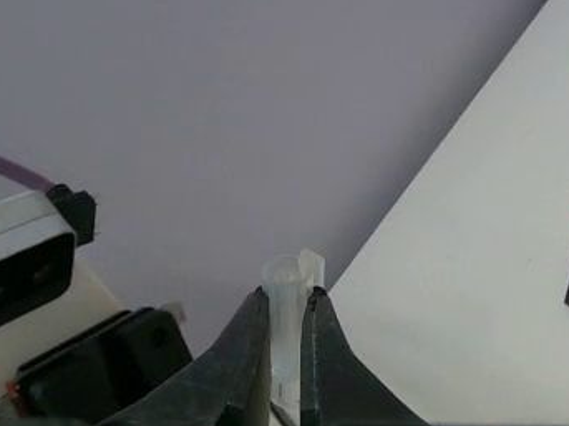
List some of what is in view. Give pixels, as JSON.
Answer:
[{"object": "clear cap", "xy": [287, 279]}]

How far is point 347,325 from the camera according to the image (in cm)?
76.1

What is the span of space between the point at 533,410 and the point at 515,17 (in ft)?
2.149

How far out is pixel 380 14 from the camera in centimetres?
87.7

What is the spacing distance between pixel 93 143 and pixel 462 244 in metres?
0.437

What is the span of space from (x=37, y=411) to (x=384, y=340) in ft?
1.679

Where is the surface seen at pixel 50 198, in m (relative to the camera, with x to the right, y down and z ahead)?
(-0.085, -0.005, 0.240)

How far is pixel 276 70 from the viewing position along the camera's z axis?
83.8 centimetres

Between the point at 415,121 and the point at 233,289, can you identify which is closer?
the point at 233,289

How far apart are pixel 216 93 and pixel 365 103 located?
0.206 meters

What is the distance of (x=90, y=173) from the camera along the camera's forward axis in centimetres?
77.7

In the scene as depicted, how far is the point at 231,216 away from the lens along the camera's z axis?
841 mm

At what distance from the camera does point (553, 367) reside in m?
0.495

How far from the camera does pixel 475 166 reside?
0.769 meters

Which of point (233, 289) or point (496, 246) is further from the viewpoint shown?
point (233, 289)

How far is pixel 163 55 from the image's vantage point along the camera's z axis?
0.789 m

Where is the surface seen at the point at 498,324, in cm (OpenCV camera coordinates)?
(19.2, 9.9, 57.2)

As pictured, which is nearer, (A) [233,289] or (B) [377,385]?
(B) [377,385]
